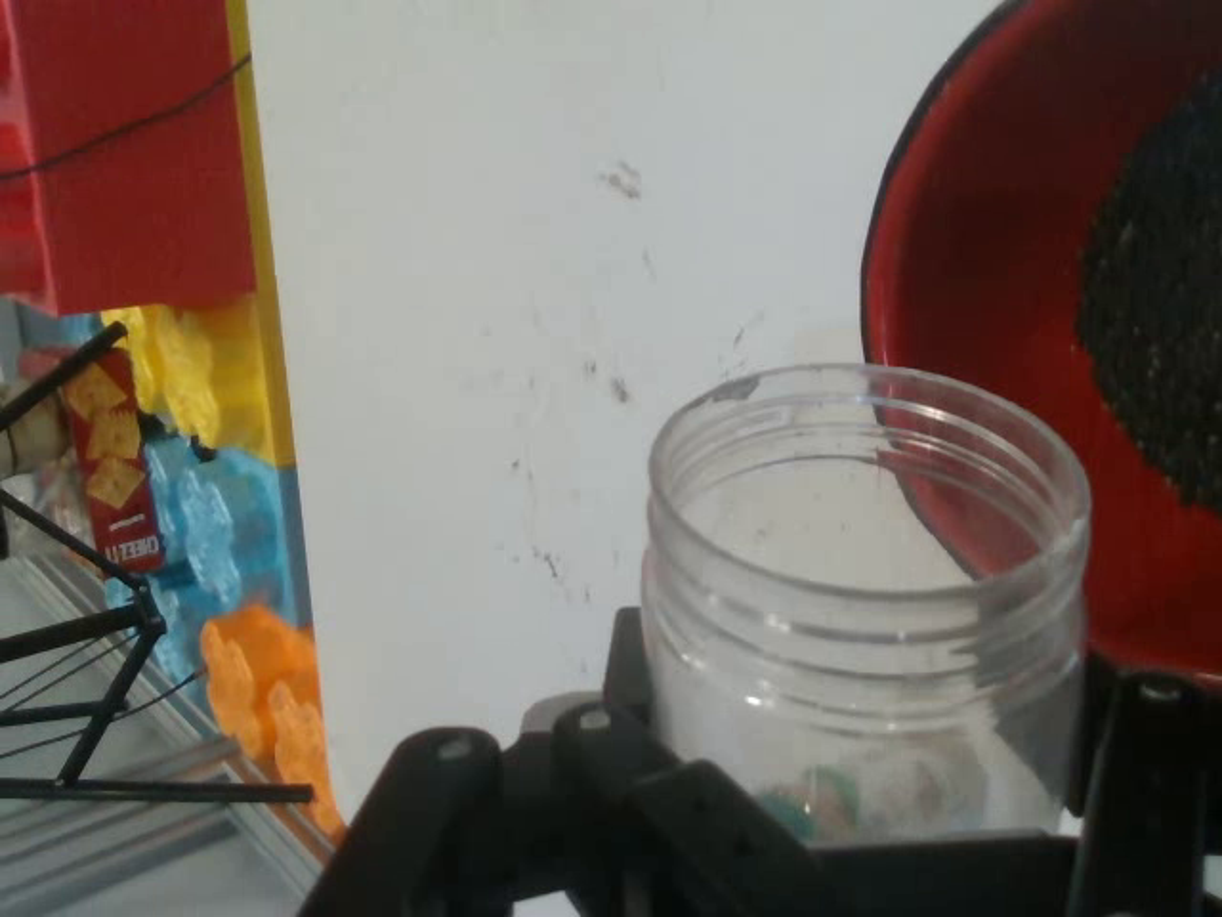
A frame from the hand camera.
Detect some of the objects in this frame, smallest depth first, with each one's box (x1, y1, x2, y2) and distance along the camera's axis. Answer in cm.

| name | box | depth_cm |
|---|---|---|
| black granular material | [1077, 73, 1222, 514] | 26.6 |
| red bowl | [863, 0, 1222, 674] | 27.4 |
| red plastic bin | [0, 0, 254, 315] | 82.2 |
| red cracker box | [21, 350, 164, 571] | 102.7 |
| black metal stand | [0, 323, 313, 802] | 102.8 |

